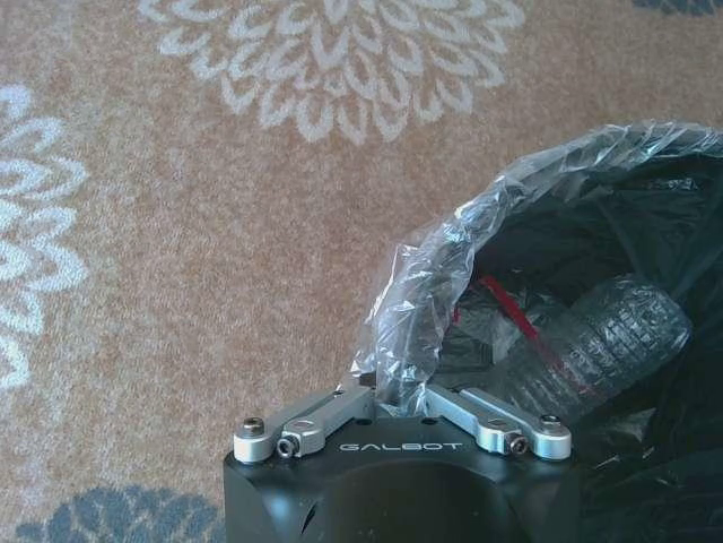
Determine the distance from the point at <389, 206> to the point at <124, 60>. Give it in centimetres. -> 31 cm.
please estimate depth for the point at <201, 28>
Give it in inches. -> 19 in.
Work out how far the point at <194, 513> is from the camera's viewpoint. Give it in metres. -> 0.37 m.
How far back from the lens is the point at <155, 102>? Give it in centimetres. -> 45 cm.
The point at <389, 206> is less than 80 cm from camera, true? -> Yes.
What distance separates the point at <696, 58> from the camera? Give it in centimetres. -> 57 cm.
